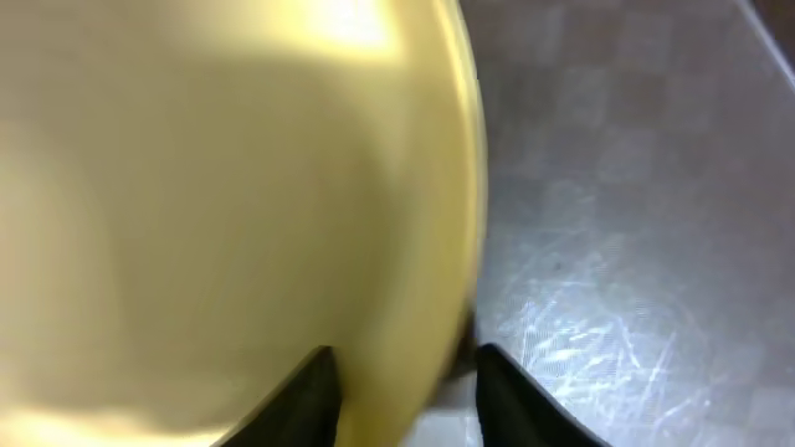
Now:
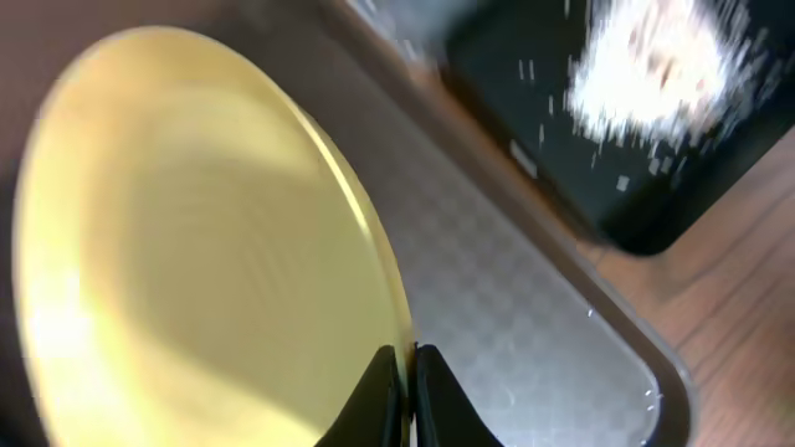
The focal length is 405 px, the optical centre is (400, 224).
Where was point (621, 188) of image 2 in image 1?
out of view
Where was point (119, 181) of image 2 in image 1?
out of view
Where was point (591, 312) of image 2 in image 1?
out of view
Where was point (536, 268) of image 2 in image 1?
out of view
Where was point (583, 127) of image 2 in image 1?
out of view
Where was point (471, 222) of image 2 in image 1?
[745, 148]
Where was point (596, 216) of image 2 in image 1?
out of view
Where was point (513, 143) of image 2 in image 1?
out of view
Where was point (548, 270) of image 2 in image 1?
out of view
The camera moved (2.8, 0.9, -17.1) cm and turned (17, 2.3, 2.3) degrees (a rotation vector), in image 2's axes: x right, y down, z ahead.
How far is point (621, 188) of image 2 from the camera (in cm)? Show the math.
Match in image 1: out of view, so can't triangulate
Depth by eye ≈ 27.8 cm
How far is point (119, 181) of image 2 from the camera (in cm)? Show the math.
Match in image 1: out of view, so can't triangulate
Depth by eye ≈ 17.6 cm
